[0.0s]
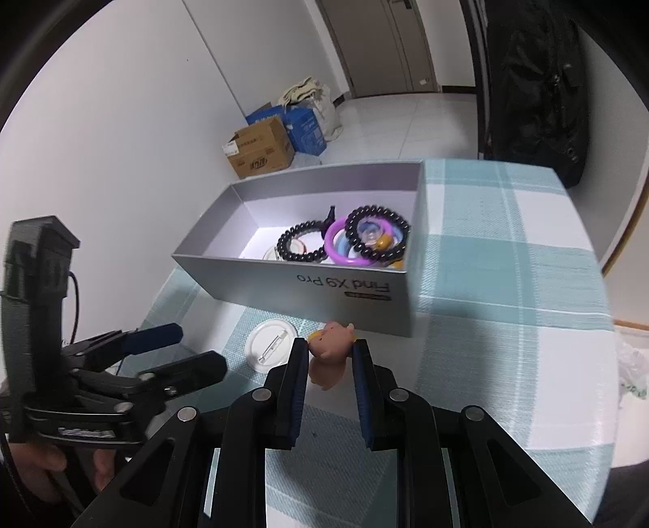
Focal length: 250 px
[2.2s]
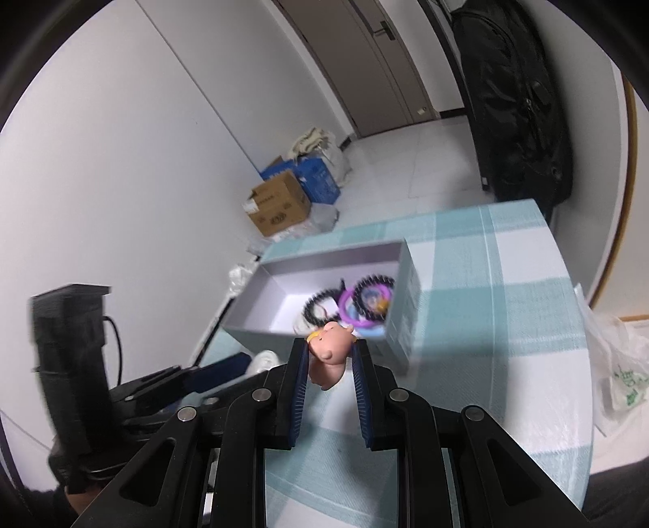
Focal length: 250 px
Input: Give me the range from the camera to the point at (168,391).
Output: ~5.8in
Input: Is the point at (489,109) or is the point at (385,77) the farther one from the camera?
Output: the point at (385,77)
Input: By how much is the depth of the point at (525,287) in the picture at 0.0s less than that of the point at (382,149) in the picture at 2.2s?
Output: 65.8in
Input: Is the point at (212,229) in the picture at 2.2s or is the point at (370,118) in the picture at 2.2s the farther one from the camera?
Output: the point at (370,118) in the picture at 2.2s
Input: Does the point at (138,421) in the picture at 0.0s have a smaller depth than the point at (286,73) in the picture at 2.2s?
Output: yep
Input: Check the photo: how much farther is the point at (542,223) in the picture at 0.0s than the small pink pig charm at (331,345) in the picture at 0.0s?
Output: ~1.4in
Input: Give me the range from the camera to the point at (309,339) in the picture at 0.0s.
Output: ~4.7in
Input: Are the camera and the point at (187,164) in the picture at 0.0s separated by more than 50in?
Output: nope
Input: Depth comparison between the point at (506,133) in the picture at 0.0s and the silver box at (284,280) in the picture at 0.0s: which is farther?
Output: the point at (506,133) in the picture at 0.0s
